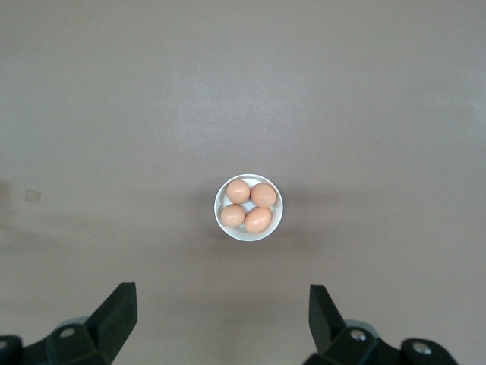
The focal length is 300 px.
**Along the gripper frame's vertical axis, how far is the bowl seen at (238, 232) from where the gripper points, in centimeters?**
It's 6.9 cm down.

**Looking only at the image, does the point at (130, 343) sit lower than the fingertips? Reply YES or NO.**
YES.

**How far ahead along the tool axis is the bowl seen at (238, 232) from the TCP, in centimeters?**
35.8 cm along the approach axis.

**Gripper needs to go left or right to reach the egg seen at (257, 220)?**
Right, judging by the image.

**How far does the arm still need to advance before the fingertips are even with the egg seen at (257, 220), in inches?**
It's 13.6 in.

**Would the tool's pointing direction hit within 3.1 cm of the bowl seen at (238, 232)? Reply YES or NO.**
NO

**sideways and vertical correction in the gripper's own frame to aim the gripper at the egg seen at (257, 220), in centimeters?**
The gripper should go 3.5 cm right and 4.5 cm down.

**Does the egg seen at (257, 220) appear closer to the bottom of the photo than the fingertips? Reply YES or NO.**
NO.

